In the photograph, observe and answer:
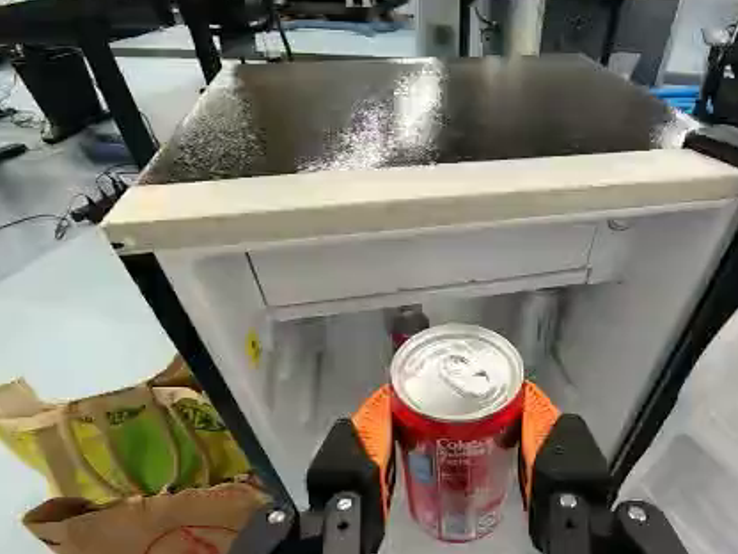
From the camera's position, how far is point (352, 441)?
0.491ft

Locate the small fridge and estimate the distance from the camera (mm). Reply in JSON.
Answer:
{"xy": [437, 201], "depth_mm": 279}

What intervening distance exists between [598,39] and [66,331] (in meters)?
3.198

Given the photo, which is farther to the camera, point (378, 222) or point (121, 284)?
point (121, 284)

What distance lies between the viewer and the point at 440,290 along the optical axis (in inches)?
13.33

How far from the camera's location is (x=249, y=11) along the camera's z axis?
2.743m

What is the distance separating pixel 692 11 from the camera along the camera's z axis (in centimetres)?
250.7

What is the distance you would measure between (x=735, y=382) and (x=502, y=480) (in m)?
0.227

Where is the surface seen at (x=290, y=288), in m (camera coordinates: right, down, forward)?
(-0.057, 0.010, 0.341)

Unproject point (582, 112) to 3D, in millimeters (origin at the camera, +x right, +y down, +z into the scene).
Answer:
(205, -159, 397)

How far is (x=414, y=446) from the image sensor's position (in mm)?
173

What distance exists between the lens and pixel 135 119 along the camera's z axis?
2087 millimetres

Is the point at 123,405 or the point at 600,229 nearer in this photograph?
the point at 600,229

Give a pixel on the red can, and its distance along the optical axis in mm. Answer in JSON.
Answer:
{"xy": [458, 455], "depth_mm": 165}

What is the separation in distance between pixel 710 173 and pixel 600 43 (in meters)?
3.101

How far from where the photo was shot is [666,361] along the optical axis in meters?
0.354

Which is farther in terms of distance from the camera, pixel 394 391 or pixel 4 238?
pixel 4 238

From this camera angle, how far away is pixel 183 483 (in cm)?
95.4

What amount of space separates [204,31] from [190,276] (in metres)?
2.351
